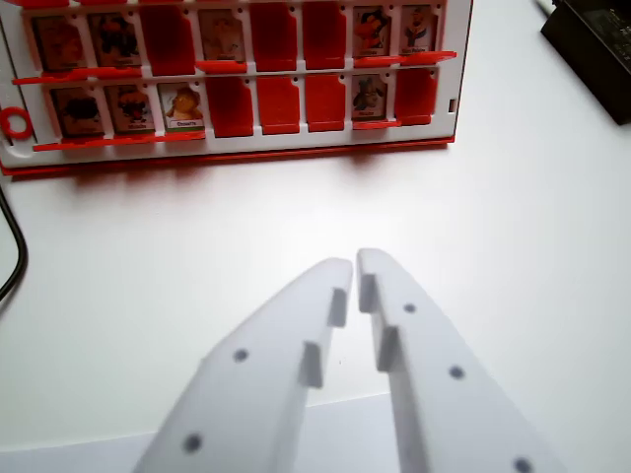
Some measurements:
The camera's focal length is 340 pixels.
Query: Is the surface at x=443, y=332 at less than 10 centimeters from the camera? Reply YES or NO.
Result: YES
Query: Is the game board @ x=232, y=79 more than 11 centimeters from where the picture was taken? Reply YES or NO.
Result: YES
Query: The white worktop @ x=513, y=197 — depth? A rough figure will do. Use a full sentence.
Result: The white worktop @ x=513, y=197 is at a depth of 25 centimeters.
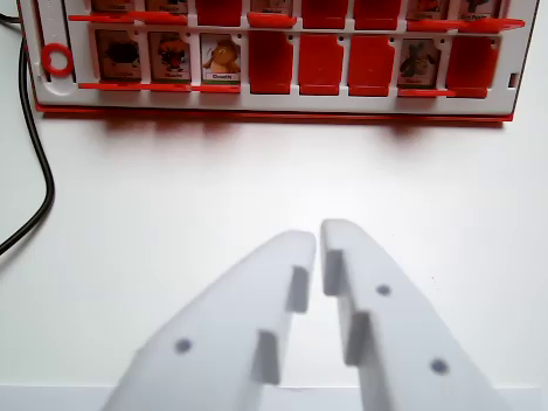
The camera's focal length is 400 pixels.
Query: Is the red flap board @ x=272, y=103 at less than 50 centimeters from the camera? Reply YES or NO.
Result: YES
Query: Is the surface at x=393, y=161 more than 40 centimeters from where the picture was taken? Reply YES or NO.
Result: NO
Query: The surface at x=354, y=21 — depth? A rough figure will do. Use a full sentence.
Result: The surface at x=354, y=21 is at a depth of 24 centimeters.
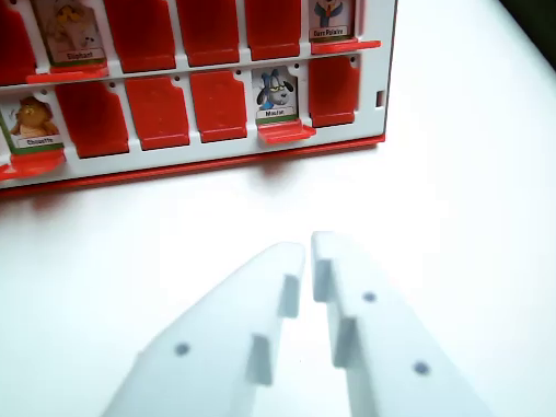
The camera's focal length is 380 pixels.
Query: Is the surface at x=374, y=124 at less than 10 centimeters from the camera? Reply YES or NO.
Result: NO
Query: Is the surface at x=443, y=347 more than 40 centimeters from where the picture was taken? Reply YES or NO.
Result: NO
Query: The white table @ x=484, y=196 — depth? A rough figure will do. Use a full sentence.
Result: The white table @ x=484, y=196 is at a depth of 23 centimeters.
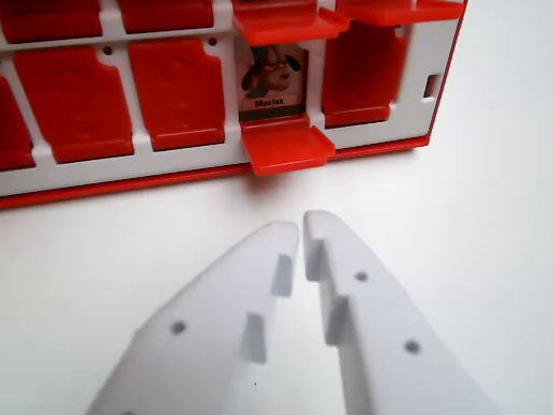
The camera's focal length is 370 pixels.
Query: Is the white table @ x=514, y=206 at less than 20 centimeters from the camera? Reply YES or NO.
Result: YES
Query: Is the surface at x=345, y=158 more than 9 centimeters from where the picture was taken? Reply YES or NO.
Result: YES
Query: The surface at x=219, y=154 — depth? A rough figure will do. Use a full sentence.
Result: The surface at x=219, y=154 is at a depth of 14 centimeters.
